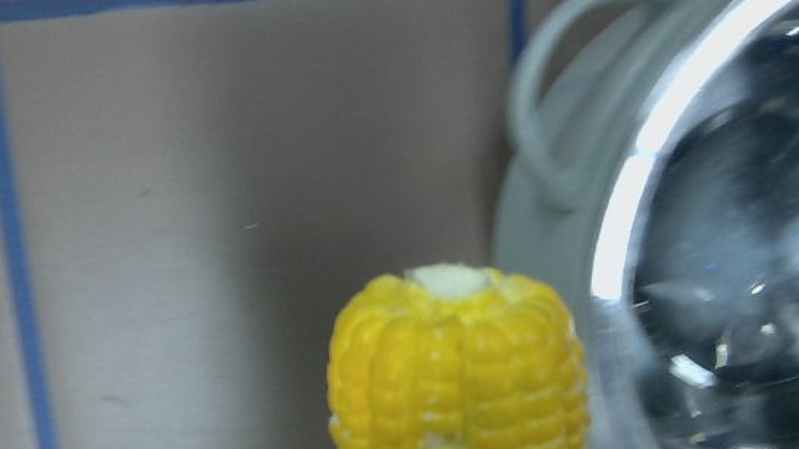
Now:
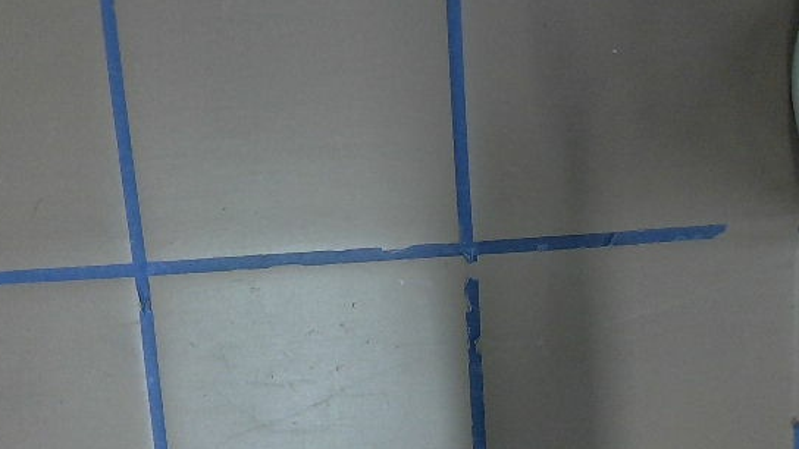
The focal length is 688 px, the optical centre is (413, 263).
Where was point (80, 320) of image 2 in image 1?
out of view
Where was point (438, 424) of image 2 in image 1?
out of view
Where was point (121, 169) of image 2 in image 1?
out of view
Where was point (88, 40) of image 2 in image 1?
out of view
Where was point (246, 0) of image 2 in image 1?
out of view
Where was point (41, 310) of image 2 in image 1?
out of view
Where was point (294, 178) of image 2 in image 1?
out of view
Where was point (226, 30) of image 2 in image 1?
out of view
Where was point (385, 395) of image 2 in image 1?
out of view
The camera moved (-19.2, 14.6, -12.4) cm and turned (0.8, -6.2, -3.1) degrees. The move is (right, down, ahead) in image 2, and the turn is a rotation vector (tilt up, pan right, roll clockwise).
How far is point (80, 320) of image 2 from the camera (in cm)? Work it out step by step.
In image 1: out of view, so can't triangulate
Estimated depth ≈ 49.3 cm
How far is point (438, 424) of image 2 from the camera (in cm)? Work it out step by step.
In image 1: out of view, so can't triangulate
Estimated depth ≈ 50.3 cm
